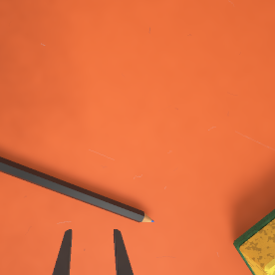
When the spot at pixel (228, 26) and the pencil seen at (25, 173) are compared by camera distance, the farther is the spot at pixel (228, 26).
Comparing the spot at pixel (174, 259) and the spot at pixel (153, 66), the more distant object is the spot at pixel (174, 259).
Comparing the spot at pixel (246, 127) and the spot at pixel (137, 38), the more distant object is the spot at pixel (246, 127).
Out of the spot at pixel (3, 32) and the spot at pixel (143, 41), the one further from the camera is the spot at pixel (143, 41).
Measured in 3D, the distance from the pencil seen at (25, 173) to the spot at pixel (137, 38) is 10 centimetres.
